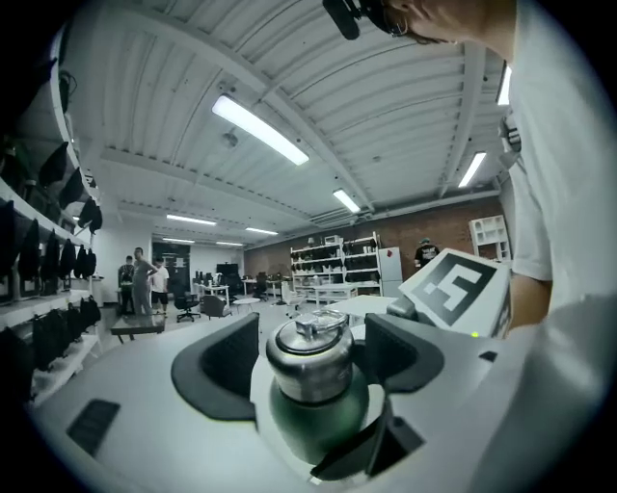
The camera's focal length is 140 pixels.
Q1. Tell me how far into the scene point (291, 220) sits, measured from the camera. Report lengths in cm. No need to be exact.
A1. roughly 469 cm

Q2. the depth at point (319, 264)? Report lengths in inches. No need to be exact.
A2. roughly 178 in

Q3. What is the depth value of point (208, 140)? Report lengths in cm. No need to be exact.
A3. roughly 144 cm

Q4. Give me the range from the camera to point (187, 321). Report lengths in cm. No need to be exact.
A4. roughly 262 cm

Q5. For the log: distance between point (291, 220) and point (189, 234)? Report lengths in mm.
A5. roughly 3645 mm

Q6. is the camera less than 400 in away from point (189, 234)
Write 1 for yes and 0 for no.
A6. 1

